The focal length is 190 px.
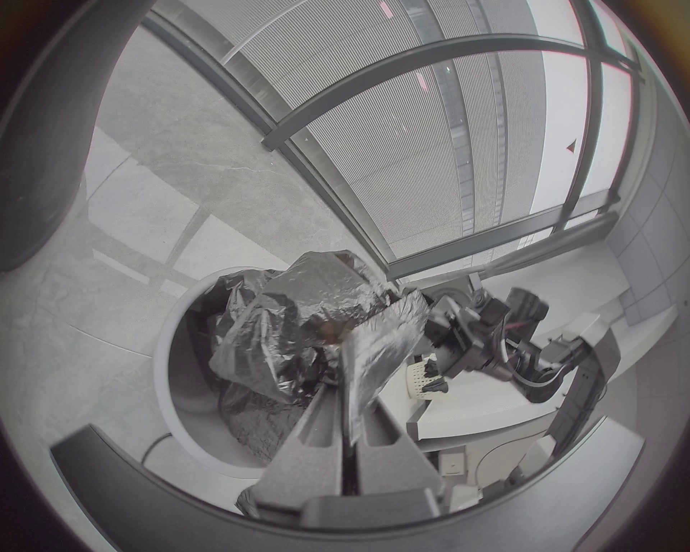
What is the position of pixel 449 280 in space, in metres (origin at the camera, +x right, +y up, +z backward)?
(0.930, -0.039, -1.519)

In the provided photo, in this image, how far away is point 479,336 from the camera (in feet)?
0.581

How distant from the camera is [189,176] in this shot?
354mm

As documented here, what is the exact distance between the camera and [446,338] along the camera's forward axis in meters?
0.189

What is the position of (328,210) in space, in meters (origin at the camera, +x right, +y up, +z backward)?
(-0.094, 0.379, -1.044)

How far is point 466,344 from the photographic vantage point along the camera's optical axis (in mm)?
153

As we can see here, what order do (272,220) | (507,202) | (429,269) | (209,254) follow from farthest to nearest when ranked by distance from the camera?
(429,269) > (507,202) > (272,220) > (209,254)

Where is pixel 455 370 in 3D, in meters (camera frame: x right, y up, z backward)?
(0.108, -0.092, -0.154)

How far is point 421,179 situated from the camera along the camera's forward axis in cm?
98.0

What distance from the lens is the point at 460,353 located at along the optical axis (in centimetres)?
15.5

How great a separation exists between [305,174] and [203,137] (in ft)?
1.800

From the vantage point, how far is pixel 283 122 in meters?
0.614

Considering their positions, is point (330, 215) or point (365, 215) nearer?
point (330, 215)

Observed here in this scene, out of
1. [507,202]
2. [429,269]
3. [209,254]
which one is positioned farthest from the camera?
[429,269]

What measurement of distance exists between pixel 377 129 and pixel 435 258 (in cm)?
117.6

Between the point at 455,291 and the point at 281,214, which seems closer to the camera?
the point at 281,214

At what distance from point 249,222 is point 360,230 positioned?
897 millimetres

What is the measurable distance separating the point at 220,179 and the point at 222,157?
9.4cm

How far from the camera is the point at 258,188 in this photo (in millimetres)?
579

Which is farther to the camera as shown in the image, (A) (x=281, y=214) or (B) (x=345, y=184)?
(B) (x=345, y=184)

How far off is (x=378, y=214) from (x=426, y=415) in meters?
1.564

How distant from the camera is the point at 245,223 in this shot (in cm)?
49.4

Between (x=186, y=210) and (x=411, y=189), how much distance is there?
1.118 m
